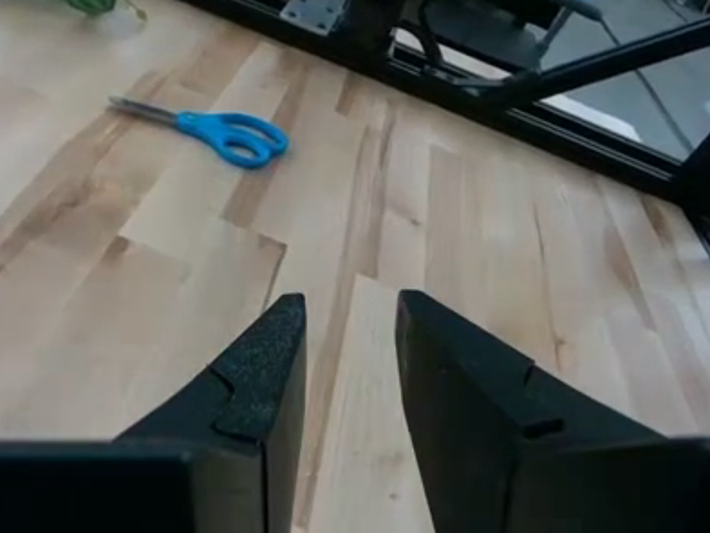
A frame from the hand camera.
* **the scissors seen at (230, 136) depth (from camera):** 40 centimetres
* **TCP lateral offset to the scissors seen at (230, 136):** 6 centimetres left
